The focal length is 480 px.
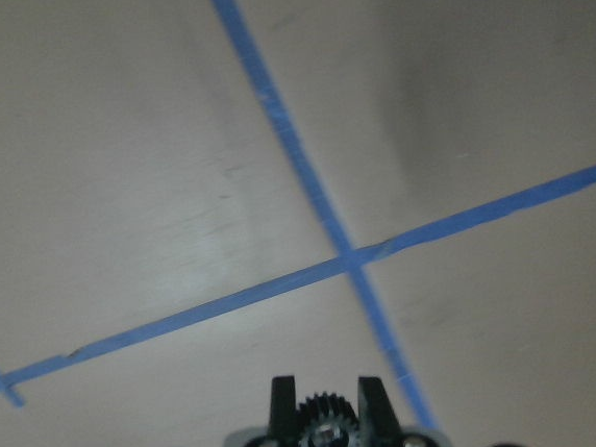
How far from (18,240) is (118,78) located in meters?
0.113

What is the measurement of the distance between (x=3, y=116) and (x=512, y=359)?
0.995ft

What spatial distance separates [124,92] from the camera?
0.232 m

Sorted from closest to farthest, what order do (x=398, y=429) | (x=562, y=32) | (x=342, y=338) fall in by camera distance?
(x=398, y=429) → (x=562, y=32) → (x=342, y=338)

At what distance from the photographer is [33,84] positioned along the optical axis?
9.20 inches

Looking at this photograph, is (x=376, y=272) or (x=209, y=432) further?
(x=209, y=432)

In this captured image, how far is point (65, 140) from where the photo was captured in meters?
0.244

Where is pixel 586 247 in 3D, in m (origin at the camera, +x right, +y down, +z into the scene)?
(0.146, 0.012, 0.248)

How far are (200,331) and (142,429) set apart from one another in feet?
0.312

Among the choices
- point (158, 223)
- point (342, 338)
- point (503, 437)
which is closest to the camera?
point (158, 223)

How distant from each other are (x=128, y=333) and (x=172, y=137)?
0.417 ft

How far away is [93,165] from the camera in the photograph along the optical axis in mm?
248

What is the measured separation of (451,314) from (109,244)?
0.633 ft

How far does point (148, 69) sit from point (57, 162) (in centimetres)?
7.1

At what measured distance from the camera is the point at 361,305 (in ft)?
0.889

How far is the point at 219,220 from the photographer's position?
0.839ft

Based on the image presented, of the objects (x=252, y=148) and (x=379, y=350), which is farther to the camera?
(x=379, y=350)

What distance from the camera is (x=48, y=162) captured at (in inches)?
9.81

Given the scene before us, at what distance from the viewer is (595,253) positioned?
249mm

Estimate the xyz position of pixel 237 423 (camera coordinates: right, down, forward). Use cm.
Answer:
(-4.0, 13.0, 31.3)

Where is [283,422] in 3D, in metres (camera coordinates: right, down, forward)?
(-0.004, 0.052, 0.126)

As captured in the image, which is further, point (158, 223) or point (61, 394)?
point (61, 394)

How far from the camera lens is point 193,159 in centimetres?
24.3
